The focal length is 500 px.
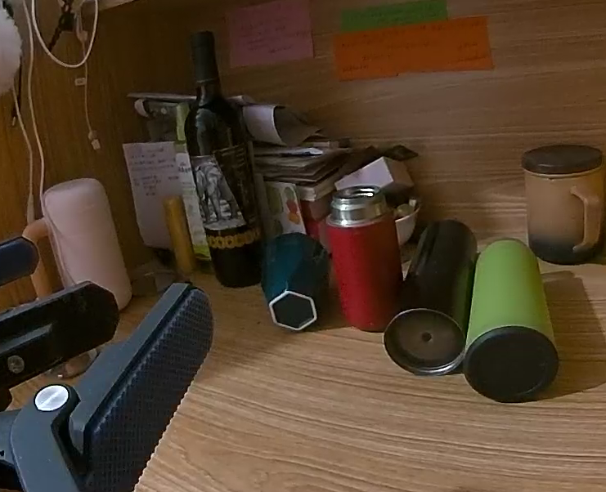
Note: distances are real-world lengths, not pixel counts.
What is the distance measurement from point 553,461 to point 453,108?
1.449 ft

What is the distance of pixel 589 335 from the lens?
37.6cm

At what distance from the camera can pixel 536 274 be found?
41.0cm

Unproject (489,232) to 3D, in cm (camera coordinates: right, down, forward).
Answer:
(23.8, -1.4, 61.9)

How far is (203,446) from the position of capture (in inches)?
14.01

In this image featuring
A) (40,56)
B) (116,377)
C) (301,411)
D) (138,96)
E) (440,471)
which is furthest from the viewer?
(138,96)

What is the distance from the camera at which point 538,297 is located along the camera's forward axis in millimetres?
365

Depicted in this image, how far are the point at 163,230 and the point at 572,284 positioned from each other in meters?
0.52

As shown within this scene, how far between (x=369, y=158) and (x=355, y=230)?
200 millimetres

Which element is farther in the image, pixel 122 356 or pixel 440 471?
pixel 440 471

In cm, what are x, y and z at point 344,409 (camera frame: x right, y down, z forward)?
(2.7, 12.6, 37.4)

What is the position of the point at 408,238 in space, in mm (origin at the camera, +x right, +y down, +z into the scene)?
(128, -9, 608)

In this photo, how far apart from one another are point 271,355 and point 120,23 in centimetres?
48.6

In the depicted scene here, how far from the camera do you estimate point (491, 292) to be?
14.43 inches

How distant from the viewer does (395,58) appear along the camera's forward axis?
59.4 cm

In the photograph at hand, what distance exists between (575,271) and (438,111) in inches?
10.20

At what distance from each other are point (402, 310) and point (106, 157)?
46.4cm

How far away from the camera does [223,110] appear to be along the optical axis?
555 mm

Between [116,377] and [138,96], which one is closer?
[116,377]

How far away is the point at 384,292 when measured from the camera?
451 millimetres

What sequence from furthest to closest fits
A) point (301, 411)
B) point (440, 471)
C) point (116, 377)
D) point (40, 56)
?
point (40, 56), point (301, 411), point (440, 471), point (116, 377)

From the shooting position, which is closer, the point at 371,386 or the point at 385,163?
the point at 371,386

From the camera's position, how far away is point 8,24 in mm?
444
